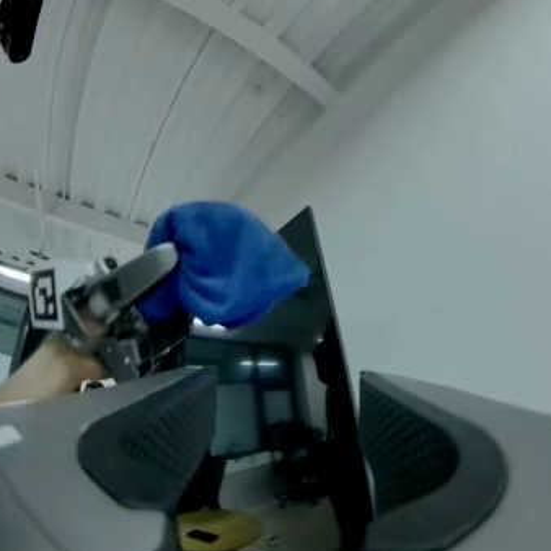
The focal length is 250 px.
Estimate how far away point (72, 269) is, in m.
2.44
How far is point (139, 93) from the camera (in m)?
1.11
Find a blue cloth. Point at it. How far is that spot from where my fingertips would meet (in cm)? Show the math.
Where the fingertips would meet: at (273, 372), depth ≈ 10.7 cm
Blue cloth: at (238, 268), depth ≈ 22.0 cm
Ahead = object depth - fingertip depth = 22.0 - 10.7 = 11.3 cm
Right of the fingertips ≈ -3.8 cm
Down from the fingertips ≈ -4.2 cm
Straight-line distance = √(ahead² + right² + down²) = √(11.3² + (-3.8)² + (-4.2)²) = 12.6 cm
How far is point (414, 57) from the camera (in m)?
0.80
